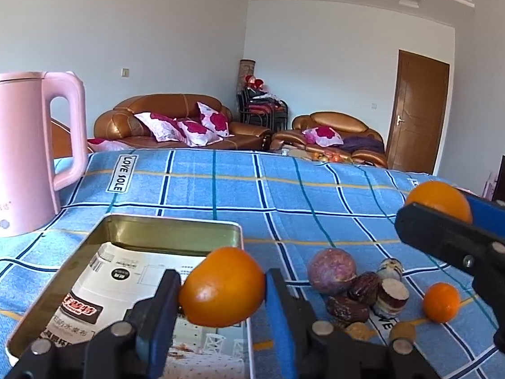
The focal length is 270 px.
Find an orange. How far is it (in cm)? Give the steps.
Location: (221, 282)
Opposite edges: (192, 323), (254, 260)
Size in the image = sqrt((254 - 192)^2 + (323 - 260)^2) = 88 px
Real size ≈ 3.7 cm
Depth = focal length * real size / size in the image = 270 * 3.7 / 88 = 11.4 cm
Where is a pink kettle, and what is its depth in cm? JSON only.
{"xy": [15, 156], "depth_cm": 27.0}
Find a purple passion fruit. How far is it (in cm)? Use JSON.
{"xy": [331, 271], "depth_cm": 23.6}
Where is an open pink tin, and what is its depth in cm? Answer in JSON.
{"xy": [176, 221], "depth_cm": 28.3}
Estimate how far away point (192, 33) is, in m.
3.05
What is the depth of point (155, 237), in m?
0.29
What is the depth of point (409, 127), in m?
3.34
